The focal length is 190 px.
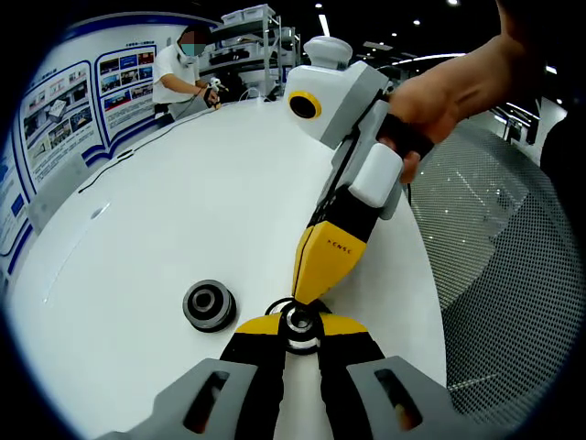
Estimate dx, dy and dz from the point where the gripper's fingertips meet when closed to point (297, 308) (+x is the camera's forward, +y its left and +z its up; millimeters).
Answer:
(12, 4, 0)

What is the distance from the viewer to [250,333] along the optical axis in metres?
0.079

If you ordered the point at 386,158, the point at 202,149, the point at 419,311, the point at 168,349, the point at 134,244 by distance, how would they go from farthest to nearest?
the point at 202,149 > the point at 134,244 > the point at 419,311 > the point at 168,349 > the point at 386,158

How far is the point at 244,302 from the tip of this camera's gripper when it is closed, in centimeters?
5.8

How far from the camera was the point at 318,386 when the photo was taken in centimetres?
9.8

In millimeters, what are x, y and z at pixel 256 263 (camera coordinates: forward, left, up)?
(179, 38, -36)

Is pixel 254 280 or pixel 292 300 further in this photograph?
pixel 254 280

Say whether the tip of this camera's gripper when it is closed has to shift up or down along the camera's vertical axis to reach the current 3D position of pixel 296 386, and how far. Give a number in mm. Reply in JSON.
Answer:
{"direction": "down", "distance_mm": 51}

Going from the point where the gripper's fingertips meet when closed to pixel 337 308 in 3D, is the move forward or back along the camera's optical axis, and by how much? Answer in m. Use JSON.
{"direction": "forward", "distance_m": 0.028}

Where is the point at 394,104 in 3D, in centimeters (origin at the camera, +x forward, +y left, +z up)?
(10.3, -6.7, 8.3)

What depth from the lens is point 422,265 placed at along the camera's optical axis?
0.168m

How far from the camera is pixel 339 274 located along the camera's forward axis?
9.8 cm

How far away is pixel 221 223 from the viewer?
0.726ft

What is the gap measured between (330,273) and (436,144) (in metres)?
0.164

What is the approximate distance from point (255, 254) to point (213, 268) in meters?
0.044

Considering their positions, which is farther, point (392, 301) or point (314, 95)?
point (392, 301)

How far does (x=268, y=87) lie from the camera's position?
6.040 feet

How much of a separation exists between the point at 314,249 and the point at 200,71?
2682 millimetres

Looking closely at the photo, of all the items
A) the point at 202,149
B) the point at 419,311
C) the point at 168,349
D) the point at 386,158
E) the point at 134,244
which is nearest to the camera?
the point at 386,158

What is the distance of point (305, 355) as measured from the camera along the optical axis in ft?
0.375

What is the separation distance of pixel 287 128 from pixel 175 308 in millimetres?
529

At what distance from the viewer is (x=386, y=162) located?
89 mm

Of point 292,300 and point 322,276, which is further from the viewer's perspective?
point 292,300

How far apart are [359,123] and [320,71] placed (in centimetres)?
4.7

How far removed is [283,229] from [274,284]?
68 mm

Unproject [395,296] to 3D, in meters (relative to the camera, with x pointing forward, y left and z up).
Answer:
(0.147, -0.086, -0.063)

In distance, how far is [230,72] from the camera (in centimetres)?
193.1
